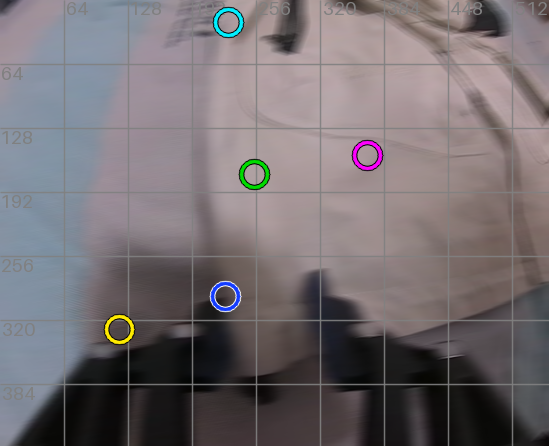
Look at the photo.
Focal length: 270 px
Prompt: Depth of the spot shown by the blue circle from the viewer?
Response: approx. 11.6 cm

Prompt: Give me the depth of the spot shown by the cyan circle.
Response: approx. 16.7 cm

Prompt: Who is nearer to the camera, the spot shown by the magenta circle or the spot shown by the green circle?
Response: the spot shown by the green circle

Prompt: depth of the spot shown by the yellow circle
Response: approx. 11.1 cm

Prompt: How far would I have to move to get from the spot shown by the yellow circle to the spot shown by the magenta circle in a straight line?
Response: approx. 16.8 cm

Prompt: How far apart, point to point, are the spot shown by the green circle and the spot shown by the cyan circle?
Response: approx. 13.9 cm

